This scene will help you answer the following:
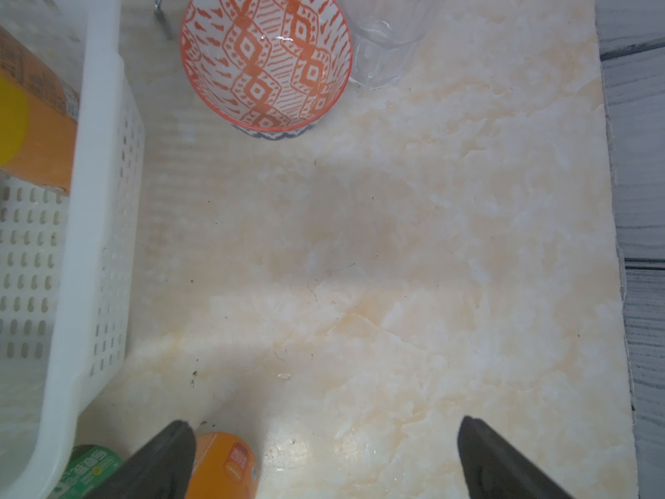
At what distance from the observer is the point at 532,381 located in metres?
0.244

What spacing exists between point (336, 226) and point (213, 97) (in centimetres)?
12.8

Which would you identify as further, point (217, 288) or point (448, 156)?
point (448, 156)

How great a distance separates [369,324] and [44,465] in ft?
0.645

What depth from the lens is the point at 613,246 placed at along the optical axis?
269mm

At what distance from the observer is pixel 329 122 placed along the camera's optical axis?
25.3cm

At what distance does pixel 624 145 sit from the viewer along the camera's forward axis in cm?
32.0

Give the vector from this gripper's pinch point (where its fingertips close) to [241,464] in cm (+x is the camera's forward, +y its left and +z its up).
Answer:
(9.3, 6.2, -8.4)

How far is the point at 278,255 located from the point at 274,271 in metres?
0.013

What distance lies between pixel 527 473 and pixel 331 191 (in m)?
0.209

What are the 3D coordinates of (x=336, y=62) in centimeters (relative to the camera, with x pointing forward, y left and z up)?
(21.7, -0.2, 13.1)

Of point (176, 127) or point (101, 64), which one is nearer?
point (101, 64)

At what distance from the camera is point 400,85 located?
0.867 feet

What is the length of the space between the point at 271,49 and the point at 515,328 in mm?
306

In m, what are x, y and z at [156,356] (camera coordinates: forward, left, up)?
(0.213, 0.138, -0.079)

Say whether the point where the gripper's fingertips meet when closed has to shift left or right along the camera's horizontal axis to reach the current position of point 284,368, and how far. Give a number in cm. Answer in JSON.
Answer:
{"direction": "left", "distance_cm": 3.8}

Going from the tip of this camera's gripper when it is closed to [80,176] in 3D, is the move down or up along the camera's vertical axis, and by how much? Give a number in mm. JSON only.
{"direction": "up", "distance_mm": 85}

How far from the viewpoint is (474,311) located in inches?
9.68

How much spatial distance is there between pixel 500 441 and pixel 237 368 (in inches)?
7.54

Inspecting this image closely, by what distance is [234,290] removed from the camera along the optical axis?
22.6 cm

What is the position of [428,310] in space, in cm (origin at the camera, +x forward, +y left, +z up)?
(24.1, -8.3, -5.0)

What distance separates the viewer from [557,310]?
0.255m

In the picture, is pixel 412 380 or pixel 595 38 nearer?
pixel 412 380

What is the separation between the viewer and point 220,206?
23.3cm

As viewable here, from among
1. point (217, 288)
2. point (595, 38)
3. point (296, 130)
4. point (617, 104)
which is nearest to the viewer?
point (296, 130)

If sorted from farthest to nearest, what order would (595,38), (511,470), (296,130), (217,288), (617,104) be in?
(617,104) → (595,38) → (217,288) → (296,130) → (511,470)

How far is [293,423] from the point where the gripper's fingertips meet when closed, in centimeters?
15.0
